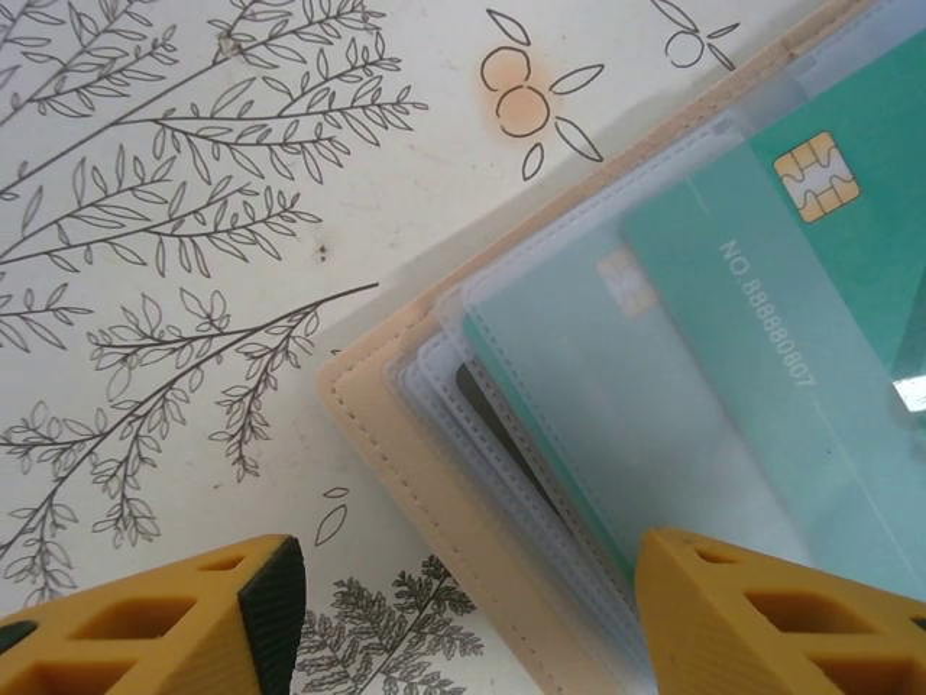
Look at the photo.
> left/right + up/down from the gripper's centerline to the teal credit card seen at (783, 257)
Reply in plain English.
The move is 4.9 cm to the right and 4.6 cm up.
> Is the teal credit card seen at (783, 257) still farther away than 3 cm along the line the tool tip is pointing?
No
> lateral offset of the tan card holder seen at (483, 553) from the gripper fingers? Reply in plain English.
Something like 0.3 cm to the right.
